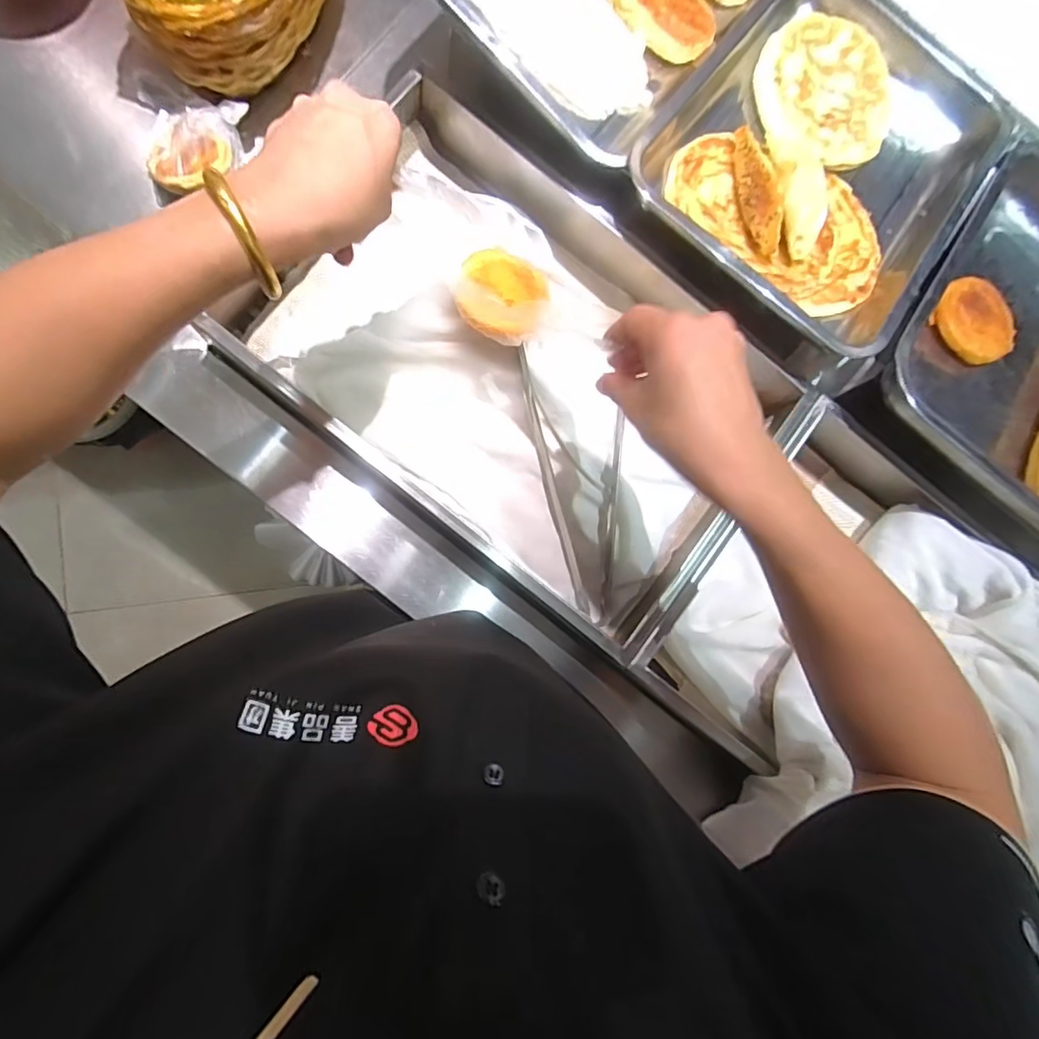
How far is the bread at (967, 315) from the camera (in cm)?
50.1
